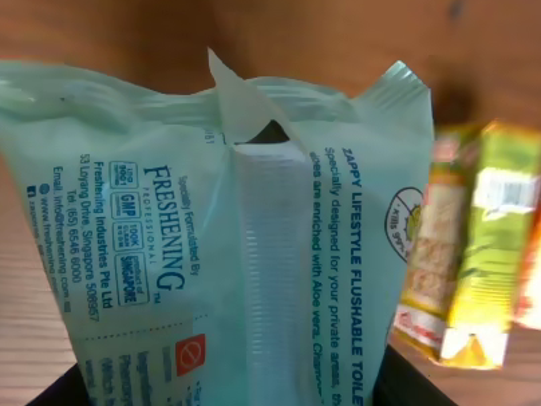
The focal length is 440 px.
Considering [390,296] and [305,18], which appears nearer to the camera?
[390,296]

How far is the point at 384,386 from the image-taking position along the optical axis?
0.069m

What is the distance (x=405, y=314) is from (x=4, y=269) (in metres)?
0.226

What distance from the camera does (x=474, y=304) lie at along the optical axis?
0.240 m

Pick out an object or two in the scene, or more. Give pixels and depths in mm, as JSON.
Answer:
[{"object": "packet", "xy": [208, 243], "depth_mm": 68}]

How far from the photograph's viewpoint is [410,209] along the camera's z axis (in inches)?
2.91

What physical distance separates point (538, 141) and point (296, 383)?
9.09 inches

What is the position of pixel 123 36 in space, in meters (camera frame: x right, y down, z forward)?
(-0.078, -0.088, 0.223)

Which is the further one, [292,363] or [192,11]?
[192,11]

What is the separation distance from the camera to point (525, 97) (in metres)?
0.306

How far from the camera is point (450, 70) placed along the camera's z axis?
0.937ft

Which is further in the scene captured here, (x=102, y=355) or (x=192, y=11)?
(x=192, y=11)

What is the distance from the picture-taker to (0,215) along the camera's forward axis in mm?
216

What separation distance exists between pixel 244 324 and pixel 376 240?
0.025m

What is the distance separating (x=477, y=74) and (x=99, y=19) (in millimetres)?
237

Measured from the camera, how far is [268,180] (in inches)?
2.72

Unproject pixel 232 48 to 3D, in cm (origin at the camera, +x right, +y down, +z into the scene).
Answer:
(-2.2, -8.7, 24.1)

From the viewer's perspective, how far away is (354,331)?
0.234 feet
